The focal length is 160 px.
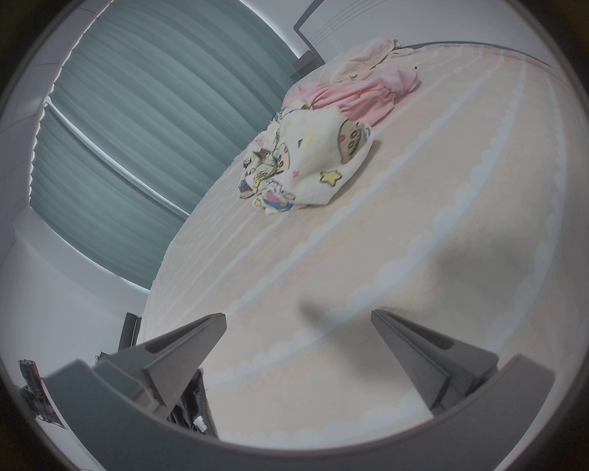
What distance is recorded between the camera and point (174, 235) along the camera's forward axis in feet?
5.043

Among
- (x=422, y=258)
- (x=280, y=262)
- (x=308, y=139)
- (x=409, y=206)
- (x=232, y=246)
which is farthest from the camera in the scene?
(x=232, y=246)

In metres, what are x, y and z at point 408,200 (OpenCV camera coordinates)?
(0.099, -0.031, 0.118)

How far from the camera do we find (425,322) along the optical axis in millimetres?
72

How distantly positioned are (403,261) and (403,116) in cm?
22.4

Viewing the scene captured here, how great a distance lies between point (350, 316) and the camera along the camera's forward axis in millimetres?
105

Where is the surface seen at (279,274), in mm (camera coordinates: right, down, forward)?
(-17, 43, 173)

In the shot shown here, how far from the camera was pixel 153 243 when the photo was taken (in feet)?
4.900

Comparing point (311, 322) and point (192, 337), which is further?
point (311, 322)

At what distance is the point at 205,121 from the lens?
1.060 meters

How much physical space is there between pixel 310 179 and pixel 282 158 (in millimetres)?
79

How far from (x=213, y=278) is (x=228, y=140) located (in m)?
1.381

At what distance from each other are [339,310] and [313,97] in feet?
0.955

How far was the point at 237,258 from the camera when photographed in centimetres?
25.2

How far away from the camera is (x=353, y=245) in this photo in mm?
133

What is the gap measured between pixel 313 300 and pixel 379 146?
20.0 cm

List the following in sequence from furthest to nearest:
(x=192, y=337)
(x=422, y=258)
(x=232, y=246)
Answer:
1. (x=232, y=246)
2. (x=422, y=258)
3. (x=192, y=337)

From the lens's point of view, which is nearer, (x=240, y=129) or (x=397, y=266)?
(x=397, y=266)

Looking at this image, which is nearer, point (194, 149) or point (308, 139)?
point (308, 139)

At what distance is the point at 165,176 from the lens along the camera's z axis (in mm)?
1188

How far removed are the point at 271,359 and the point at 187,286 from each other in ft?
1.159

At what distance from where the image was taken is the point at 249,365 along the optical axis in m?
0.132

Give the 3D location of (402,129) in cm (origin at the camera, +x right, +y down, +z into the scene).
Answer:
(14.4, -13.9, 16.1)
